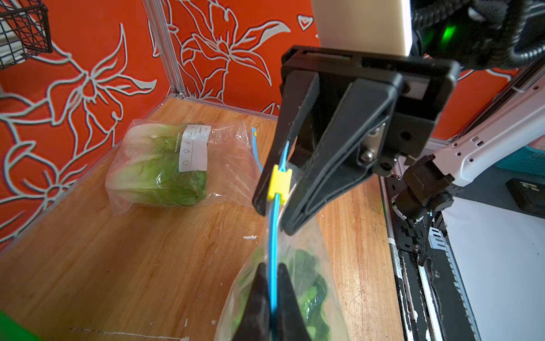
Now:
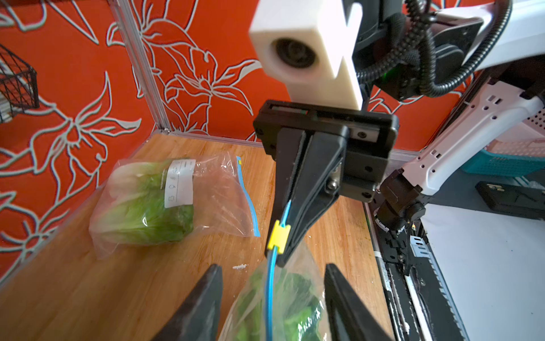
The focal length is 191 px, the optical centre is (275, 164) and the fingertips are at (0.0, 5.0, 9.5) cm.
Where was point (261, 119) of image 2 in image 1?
[291, 63]
